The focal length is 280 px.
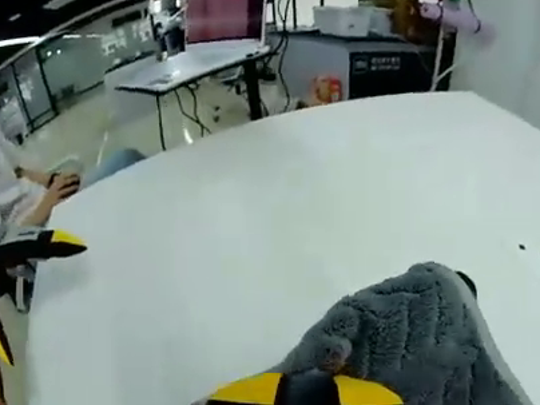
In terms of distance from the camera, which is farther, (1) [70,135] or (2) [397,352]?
(1) [70,135]

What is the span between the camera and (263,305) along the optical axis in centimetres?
23.2

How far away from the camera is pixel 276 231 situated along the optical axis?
0.987 ft

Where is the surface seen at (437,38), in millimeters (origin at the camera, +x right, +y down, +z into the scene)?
(1362, -1507, 1831)

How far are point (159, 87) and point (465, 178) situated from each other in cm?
51.8

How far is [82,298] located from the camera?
0.848 ft

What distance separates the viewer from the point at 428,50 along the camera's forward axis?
186.9 centimetres

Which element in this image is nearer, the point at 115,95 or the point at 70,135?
the point at 115,95

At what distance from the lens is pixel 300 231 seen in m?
0.297

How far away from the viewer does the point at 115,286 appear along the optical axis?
0.877 ft

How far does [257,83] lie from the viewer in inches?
29.81

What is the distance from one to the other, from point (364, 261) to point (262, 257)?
100mm

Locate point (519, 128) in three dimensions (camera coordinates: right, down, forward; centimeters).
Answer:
(64.1, -23.3, 51.4)

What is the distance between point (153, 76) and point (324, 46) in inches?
71.64

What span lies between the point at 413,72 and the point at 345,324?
2.546 metres

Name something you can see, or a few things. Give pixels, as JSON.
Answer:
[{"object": "monitor", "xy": [225, 0]}, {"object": "towel", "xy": [452, 361]}]

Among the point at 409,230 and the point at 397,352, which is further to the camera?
the point at 409,230

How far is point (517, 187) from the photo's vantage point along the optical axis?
324mm
